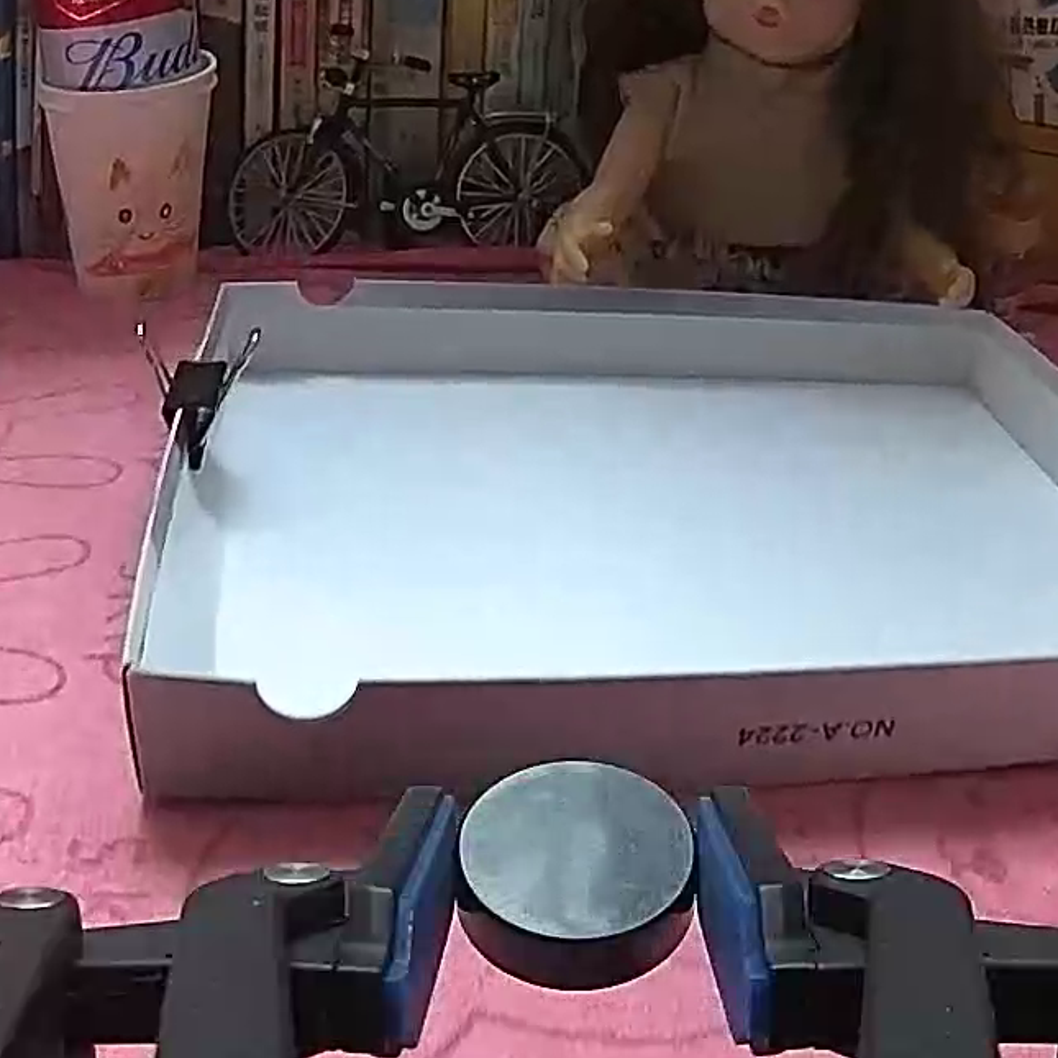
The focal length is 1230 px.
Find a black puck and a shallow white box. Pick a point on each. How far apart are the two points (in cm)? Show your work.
Black puck: at (578, 863), depth ≈ 12.6 cm
Shallow white box: at (469, 537), depth ≈ 35.4 cm
Offset across the image ≈ 4.6 cm
Depth offset = 35.4 - 12.6 = 22.8 cm
Straight-line distance = √(offset across the image² + depth offset²) = √(4.6² + 22.8²) = 23.3 cm
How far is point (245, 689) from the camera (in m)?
0.23
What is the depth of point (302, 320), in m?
0.43
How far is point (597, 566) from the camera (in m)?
0.35
